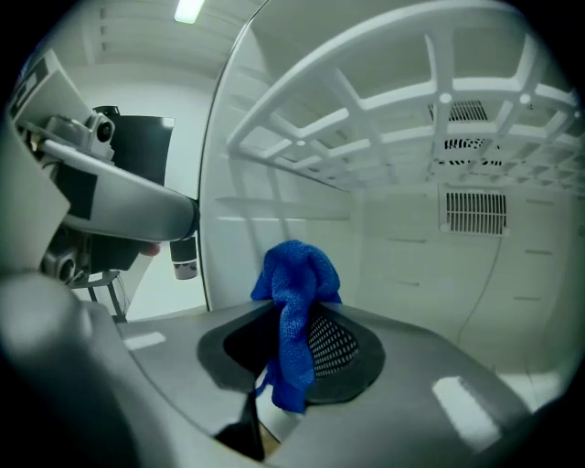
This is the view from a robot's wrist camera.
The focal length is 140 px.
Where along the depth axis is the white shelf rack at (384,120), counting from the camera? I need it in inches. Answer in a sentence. The distance between the camera and the white shelf rack at (384,120) comes out to 6.3 in.
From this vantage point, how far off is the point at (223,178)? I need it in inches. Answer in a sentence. Relative to the camera, the point at (223,178) sits at a depth of 3.0 in.
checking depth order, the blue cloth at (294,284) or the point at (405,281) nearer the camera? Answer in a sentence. Of the two, the blue cloth at (294,284) and the point at (405,281), the one nearest the camera is the blue cloth at (294,284).
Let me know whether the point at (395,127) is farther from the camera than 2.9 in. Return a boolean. True
